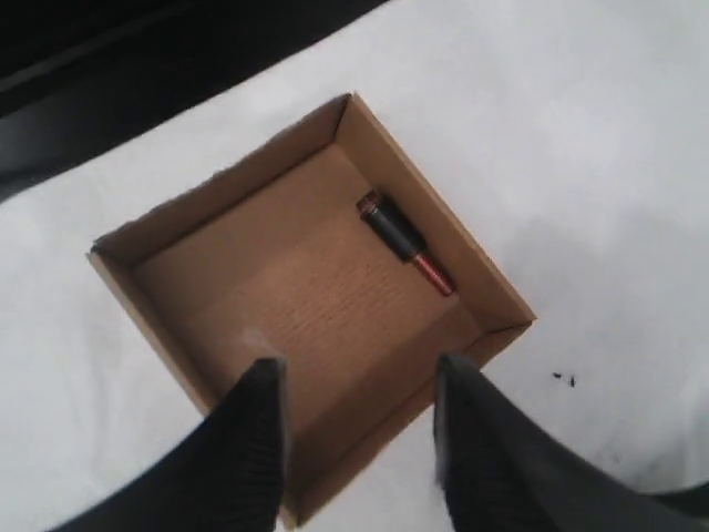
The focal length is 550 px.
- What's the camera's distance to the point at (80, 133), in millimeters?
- 302 mm.
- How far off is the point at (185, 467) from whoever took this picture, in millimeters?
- 76 mm.
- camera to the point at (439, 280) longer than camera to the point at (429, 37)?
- No.
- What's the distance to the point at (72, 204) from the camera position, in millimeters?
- 293 mm.
